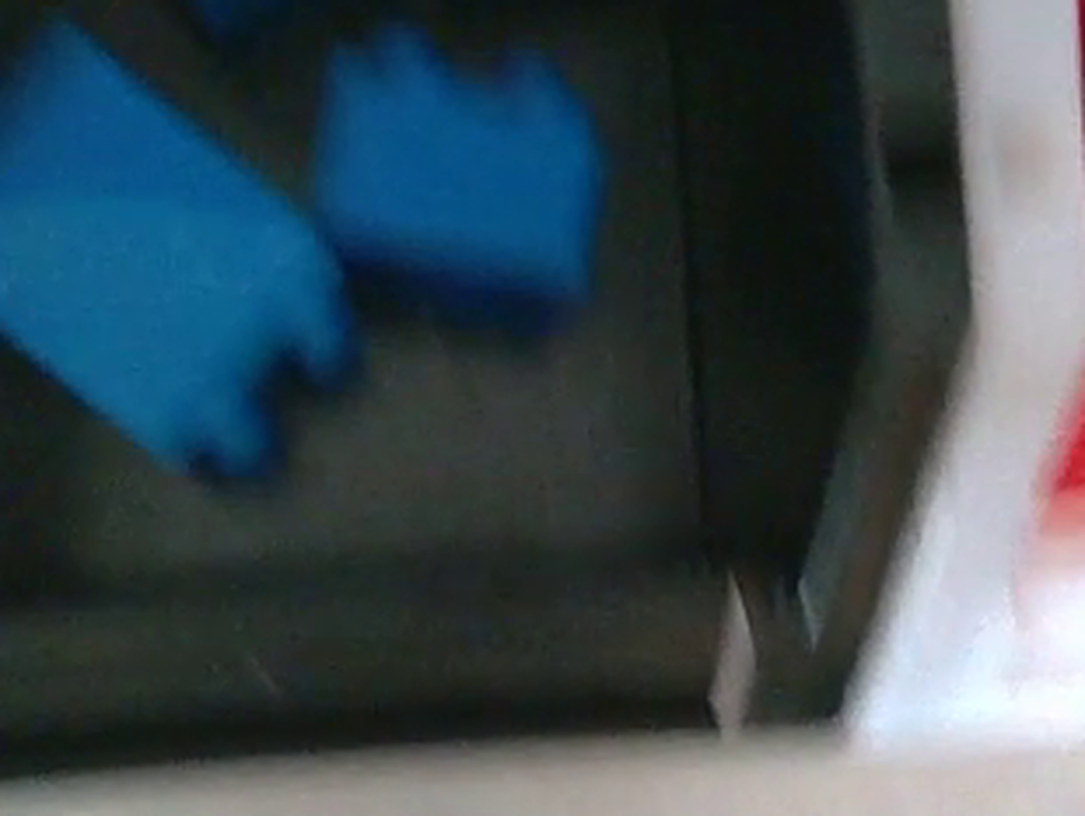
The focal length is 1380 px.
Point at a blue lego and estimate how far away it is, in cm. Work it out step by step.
Pixel: (82, 211)
Edge pixels: (55, 373), (230, 159)
Apparent size = sqrt((230 - 55)**2 + (373 - 159)**2) = 276 px
Real size ~ 3.1 cm
Depth = focal length * real size / apparent size = 1380 * 3.1 / 276 = 15.5 cm
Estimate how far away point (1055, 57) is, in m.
0.123
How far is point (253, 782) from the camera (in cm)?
18.9
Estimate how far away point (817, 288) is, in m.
0.134
